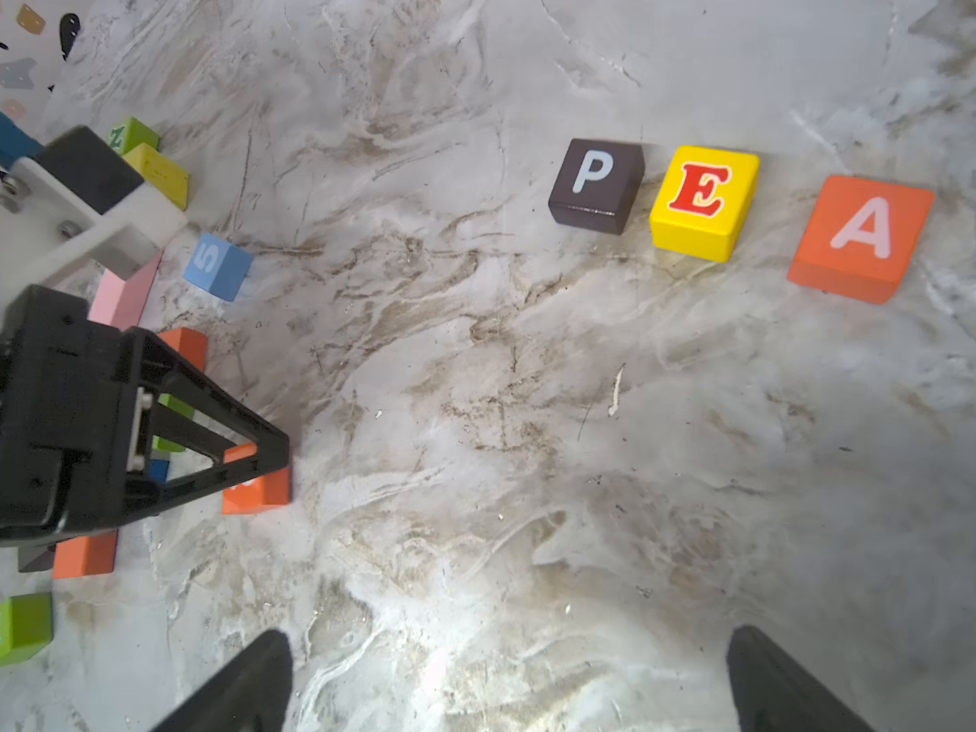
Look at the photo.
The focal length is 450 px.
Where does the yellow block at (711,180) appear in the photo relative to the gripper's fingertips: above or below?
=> above
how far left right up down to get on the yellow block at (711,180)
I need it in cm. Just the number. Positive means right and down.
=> +6.8, -7.9
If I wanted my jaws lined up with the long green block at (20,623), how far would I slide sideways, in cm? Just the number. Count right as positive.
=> -28.4
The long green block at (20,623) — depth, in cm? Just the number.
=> 26.0
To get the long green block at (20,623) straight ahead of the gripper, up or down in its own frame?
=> down
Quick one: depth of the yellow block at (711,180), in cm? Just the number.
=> 15.8
